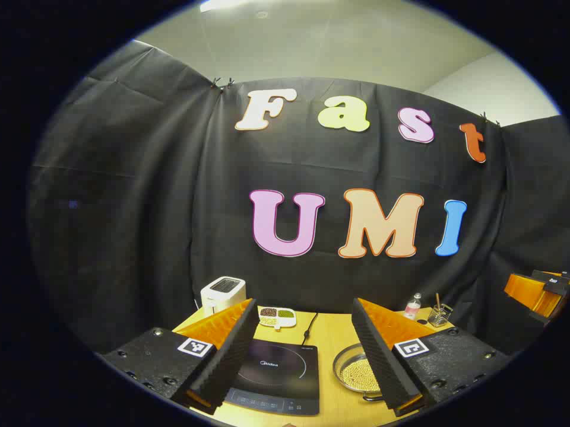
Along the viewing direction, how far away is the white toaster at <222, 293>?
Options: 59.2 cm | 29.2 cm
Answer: 59.2 cm
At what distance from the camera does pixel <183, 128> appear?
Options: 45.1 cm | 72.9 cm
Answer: 72.9 cm
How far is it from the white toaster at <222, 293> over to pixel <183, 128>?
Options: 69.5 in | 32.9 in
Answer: 32.9 in
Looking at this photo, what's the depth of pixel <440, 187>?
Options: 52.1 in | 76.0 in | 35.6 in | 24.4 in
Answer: 24.4 in
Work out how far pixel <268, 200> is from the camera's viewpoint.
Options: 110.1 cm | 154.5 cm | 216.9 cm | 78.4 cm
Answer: 78.4 cm
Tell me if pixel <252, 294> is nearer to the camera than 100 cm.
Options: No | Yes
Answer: Yes
